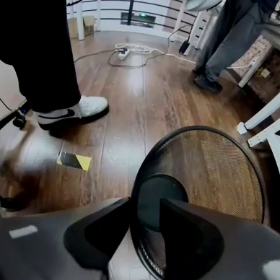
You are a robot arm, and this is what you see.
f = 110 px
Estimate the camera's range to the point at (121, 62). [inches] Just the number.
30.4
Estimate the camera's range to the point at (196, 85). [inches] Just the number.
29.3
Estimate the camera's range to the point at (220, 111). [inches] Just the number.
24.9
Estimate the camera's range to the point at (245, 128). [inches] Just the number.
21.8
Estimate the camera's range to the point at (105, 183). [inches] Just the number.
13.7
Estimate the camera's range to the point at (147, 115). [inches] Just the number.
20.4
